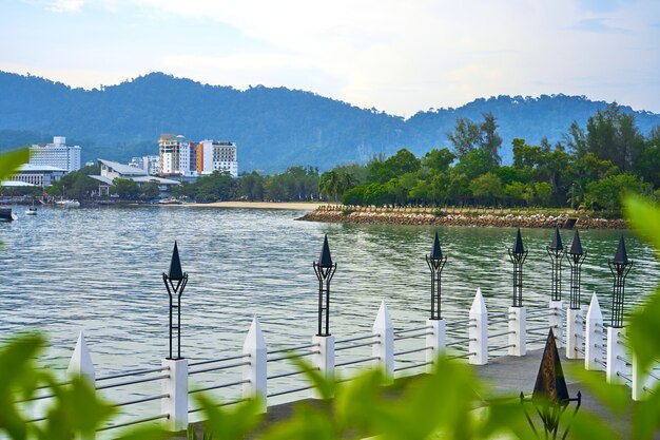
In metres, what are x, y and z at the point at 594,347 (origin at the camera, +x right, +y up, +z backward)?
(3.64, -1.76, -14.25)

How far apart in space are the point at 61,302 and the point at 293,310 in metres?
8.38

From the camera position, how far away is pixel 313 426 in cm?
123

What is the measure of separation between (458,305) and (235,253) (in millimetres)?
30055

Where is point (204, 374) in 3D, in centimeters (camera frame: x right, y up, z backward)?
(-255, -312, -2094)

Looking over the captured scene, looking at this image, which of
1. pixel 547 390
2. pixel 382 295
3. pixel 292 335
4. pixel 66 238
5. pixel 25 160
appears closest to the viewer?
pixel 25 160

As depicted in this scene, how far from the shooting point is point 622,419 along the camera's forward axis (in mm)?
1497

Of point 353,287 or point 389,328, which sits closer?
point 389,328

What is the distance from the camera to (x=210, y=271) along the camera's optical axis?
4953cm

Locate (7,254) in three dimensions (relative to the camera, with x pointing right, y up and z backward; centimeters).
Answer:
(-1833, -198, -5881)

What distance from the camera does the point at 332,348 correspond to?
12.1 metres

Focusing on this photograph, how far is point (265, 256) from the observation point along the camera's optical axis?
59.4 metres

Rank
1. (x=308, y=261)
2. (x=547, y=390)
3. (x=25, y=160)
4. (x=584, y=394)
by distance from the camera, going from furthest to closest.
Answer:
(x=308, y=261) → (x=584, y=394) → (x=547, y=390) → (x=25, y=160)

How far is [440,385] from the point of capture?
97 cm

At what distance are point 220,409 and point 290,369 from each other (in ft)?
67.6

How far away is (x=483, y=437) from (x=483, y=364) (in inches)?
532

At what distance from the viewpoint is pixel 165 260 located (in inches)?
2259

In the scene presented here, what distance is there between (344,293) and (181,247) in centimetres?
3270

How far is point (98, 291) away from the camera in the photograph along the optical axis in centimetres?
3950

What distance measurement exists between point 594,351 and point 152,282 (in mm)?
31829

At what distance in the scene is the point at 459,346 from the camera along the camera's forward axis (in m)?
25.0

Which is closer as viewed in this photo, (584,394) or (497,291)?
(584,394)

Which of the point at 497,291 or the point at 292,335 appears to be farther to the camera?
the point at 497,291
